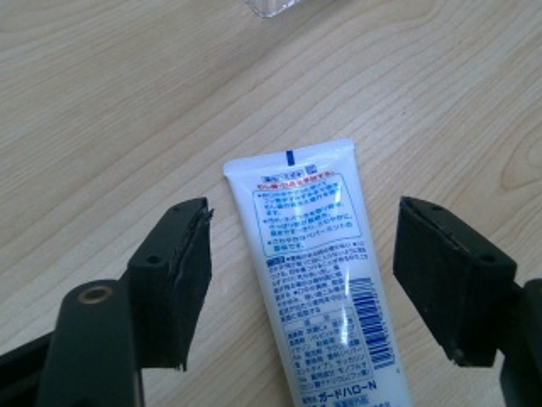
**Question:** How far away does pixel <530, 16> sit from the point where this was shot?
1) 38.4 centimeters
2) 10.8 centimeters
3) 20.4 centimeters
**Answer:** 3) 20.4 centimeters

**Question:** I'd like to know the distance between pixel <7, 334> and pixel <376, 158>.
1) 18.4 centimeters
2) 5.1 centimeters
3) 2.7 centimeters
4) 9.6 centimeters
**Answer:** 1) 18.4 centimeters

**Question:** farther from camera: pixel <7, 334> or pixel <183, 46>?
1) pixel <7, 334>
2) pixel <183, 46>
**Answer:** 2) pixel <183, 46>

**Question:** Farther one, pixel <80, 107> or pixel <14, 341>?
1) pixel <80, 107>
2) pixel <14, 341>
**Answer:** 1) pixel <80, 107>

**Question:** In this picture, how far from the camera is pixel <26, 306>?
1) 24.1 centimeters
2) 15.8 centimeters
**Answer:** 2) 15.8 centimeters

